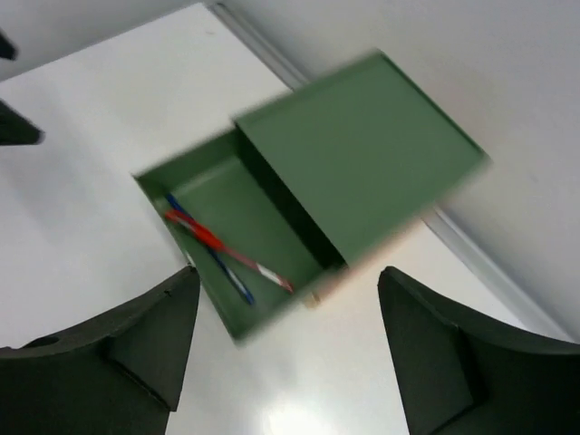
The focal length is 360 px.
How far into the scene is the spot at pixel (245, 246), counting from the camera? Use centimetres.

Approx. 36.8 cm.

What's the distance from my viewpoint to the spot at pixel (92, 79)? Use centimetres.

Approx. 61.2 cm.

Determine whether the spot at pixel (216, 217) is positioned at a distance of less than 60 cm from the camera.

Yes.

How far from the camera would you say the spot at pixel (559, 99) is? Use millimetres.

Approx. 396 mm.

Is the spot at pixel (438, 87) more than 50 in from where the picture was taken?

No.

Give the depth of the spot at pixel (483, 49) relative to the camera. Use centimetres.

Approx. 43.2 cm.

